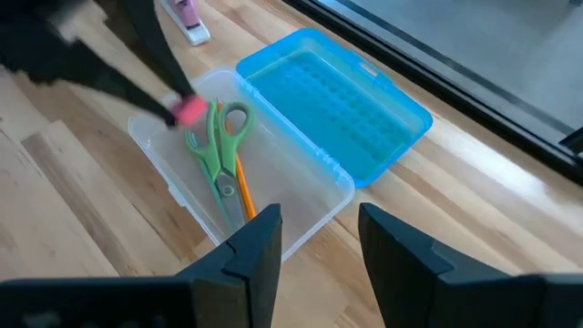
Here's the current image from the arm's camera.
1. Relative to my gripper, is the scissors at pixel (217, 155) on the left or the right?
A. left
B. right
A
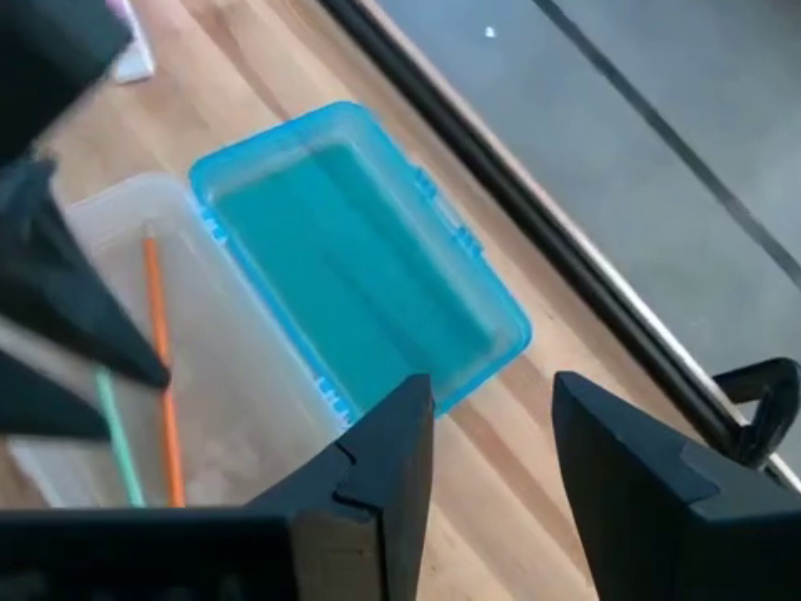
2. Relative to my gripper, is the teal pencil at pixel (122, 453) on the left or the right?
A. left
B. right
A
